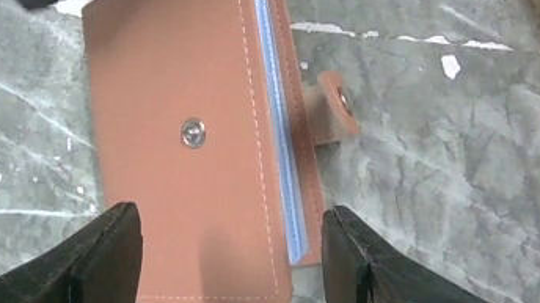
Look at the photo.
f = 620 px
If the gripper moves 0.6 inches in the direction it points, is it still short of the card holder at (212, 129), or not?
yep
